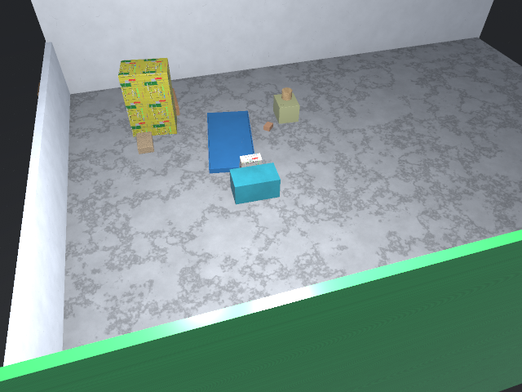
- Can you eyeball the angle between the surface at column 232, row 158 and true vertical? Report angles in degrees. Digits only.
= 90
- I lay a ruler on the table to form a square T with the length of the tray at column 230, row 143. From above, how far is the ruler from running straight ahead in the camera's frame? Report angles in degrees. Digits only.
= 84
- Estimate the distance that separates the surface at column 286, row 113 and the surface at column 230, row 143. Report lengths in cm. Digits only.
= 22.2
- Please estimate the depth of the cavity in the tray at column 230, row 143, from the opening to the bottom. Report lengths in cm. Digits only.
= 1.5
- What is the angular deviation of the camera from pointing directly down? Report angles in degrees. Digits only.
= 45
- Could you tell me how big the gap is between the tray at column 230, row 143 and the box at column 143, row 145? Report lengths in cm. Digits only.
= 16.9
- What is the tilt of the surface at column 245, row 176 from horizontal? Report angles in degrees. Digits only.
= 0
